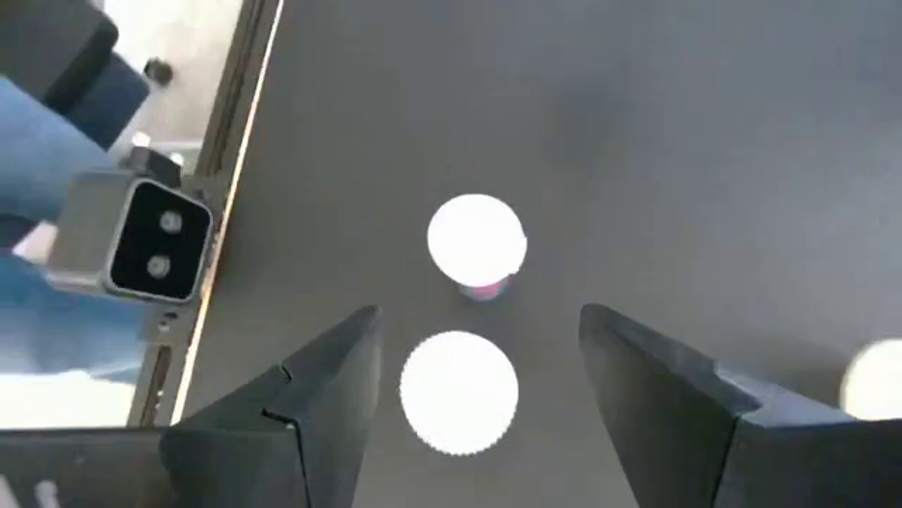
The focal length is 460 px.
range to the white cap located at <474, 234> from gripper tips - 4 cm
